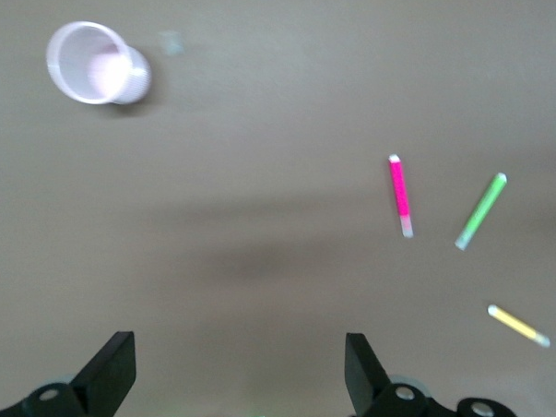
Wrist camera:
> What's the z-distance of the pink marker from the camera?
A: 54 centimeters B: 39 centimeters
A
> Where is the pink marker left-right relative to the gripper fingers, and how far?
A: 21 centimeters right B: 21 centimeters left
A
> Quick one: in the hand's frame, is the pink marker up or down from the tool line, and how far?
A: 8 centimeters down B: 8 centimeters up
B
